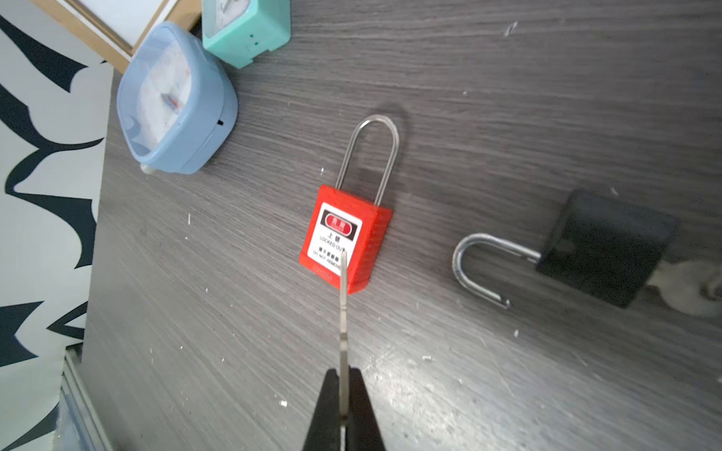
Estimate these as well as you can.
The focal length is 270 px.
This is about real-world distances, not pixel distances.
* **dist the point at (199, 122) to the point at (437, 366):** 213 millimeters.
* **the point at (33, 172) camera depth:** 351 millimeters.
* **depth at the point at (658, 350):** 100 millimeters.
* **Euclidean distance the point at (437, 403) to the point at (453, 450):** 21 millimeters.
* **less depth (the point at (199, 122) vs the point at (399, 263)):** The point at (399, 263).
